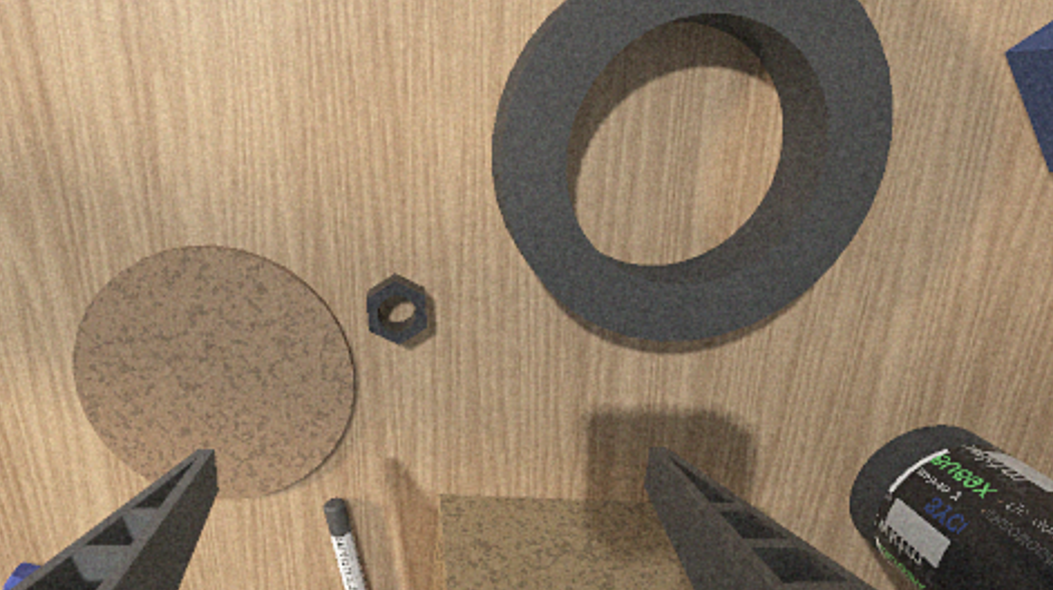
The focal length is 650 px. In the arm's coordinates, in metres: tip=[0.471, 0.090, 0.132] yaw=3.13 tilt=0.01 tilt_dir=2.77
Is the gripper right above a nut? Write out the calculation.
Nut: pixel (396, 327)
Spot straight below the gripper: (423, 327)
Offset right in the picture ≈ -0.009 m
Offset up in the picture ≈ -0.002 m
Picture right, in the arm's axes = (cos(yaw), sin(yaw)) = (cos(3.13), sin(3.13)) = (-1.000, 0.012)
Picture up, in the arm's axes = (-sin(yaw), cos(yaw)) = (-0.012, -1.000)
Move = offset right * picture right + offset up * picture up = -0.009 * (-1.000, 0.012) + (-0.002) * (-0.012, -1.000) = (0.009, 0.002) m
New position = tip + move = (0.471, 0.090) + (0.009, 0.002) = (0.480, 0.092) m
Distance to move = sqrt(0.009^2 + 0.002^2) = 0.009 m
Lined up (within 0.02 m)? 0.009 < 0.02, so yes
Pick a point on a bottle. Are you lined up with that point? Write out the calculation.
Bottle: pixel (1016, 566)
Spot straight below the gripper: (423, 327)
Offset right in the picture ≈ 0.173 m
Offset up in the picture ≈ -0.057 m
Picture right, in the arm's axes = (cos(yaw), sin(yaw)) = (cos(3.13), sin(3.13)) = (-1.000, 0.012)
Picture up, in the arm's axes = (-sin(yaw), cos(yaw)) = (-0.012, -1.000)
Move = offset right * picture right + offset up * picture up = 0.173 * (-1.000, 0.012) + (-0.057) * (-0.012, -1.000) = (-0.172, 0.059) m
New position = tip + move = (0.471, 0.090) + (-0.172, 0.059) = (0.299, 0.149) m
Distance to move = sqrt((-0.172)^2 + 0.059^2) = 0.182 m
Lined up (within 0.02 m)? 0.182 >= 0.02, so no
